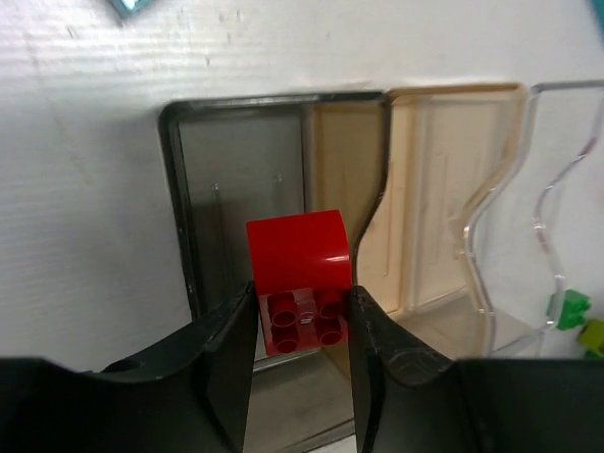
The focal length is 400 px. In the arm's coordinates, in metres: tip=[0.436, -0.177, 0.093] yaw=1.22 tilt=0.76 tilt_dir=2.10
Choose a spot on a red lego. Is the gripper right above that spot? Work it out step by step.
Red lego: at (299, 252)
Going straight down, the gripper lands at: (303, 293)
Gap right in the picture ≈ -0.006 m
Gap up in the picture ≈ 0.019 m
Picture right, in the arm's axes = (cos(yaw), sin(yaw)) = (cos(1.22), sin(1.22)) = (0.344, 0.939)
Picture up, in the arm's axes = (-sin(yaw), cos(yaw)) = (-0.939, 0.344)
Move = gap right × picture right + gap up × picture up = -0.006 × (0.344, 0.939) + 0.019 × (-0.939, 0.344) = (-0.020, 0.001) m
Target = tip + move = (0.436, -0.177) + (-0.020, 0.001) = (0.416, -0.176) m
Length of the move = √((-0.020)² + 0.001²) = 0.02002 m
Lined up (within 0.02 m)? 0.02002 ≥ 0.02, so no
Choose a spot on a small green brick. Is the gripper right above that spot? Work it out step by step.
Small green brick: at (575, 301)
Going straight down, the gripper lands at: (303, 293)
Gap right in the picture ≈ 0.322 m
Gap up in the picture ≈ -0.106 m
Picture right, in the arm's axes = (cos(yaw), sin(yaw)) = (cos(1.22), sin(1.22)) = (0.344, 0.939)
Picture up, in the arm's axes = (-sin(yaw), cos(yaw)) = (-0.939, 0.344)
Move = gap right × picture right + gap up × picture up = 0.322 × (0.344, 0.939) + (-0.106) × (-0.939, 0.344) = (0.210, 0.266) m
Target = tip + move = (0.436, -0.177) + (0.210, 0.266) = (0.646, 0.089) m
Length of the move = √(0.210² + 0.266²) = 0.339 m
Lined up (within 0.02 m)? 0.339 ≥ 0.02, so no
